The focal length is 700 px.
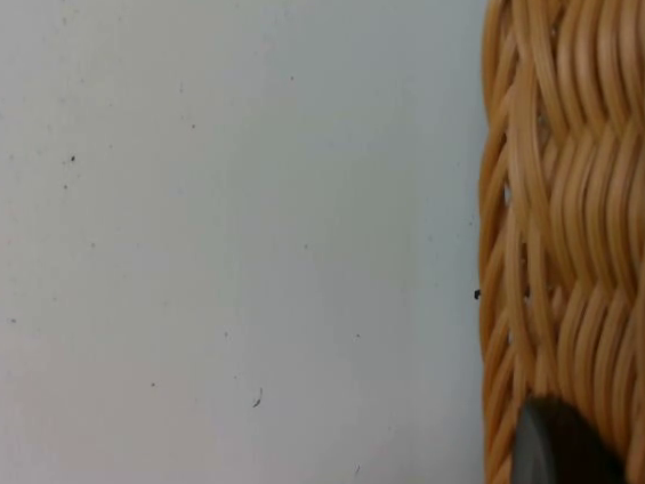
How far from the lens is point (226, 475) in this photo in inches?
8.65

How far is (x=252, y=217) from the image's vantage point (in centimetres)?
22.3

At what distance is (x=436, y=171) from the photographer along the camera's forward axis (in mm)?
252

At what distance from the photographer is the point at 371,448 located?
0.246m

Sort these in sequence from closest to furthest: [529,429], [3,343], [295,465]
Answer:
[529,429] → [3,343] → [295,465]

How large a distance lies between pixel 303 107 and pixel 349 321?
0.074 m

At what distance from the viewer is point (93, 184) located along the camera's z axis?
19.7 cm

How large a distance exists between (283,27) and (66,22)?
6.7 cm

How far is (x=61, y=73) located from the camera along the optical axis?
192 millimetres

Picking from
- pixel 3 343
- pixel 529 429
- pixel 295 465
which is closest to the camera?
pixel 529 429

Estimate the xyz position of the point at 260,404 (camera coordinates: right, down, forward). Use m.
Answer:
(-0.020, 0.052, 0.225)

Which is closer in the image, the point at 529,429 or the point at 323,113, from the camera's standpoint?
the point at 529,429

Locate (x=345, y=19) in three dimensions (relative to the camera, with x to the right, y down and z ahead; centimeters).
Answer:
(0.8, -7.4, 23.6)

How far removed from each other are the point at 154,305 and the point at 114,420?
0.034 m

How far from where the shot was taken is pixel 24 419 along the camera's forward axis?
18.9 cm

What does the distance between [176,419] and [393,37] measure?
145 mm

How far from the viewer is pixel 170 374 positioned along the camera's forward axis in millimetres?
209

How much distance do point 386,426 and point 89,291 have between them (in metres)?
0.114

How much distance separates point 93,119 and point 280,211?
0.063 metres

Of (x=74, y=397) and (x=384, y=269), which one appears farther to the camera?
(x=384, y=269)

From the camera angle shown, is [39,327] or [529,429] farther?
[39,327]

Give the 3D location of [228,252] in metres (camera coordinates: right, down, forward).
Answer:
(-0.029, 0.003, 0.218)

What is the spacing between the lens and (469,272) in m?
0.259
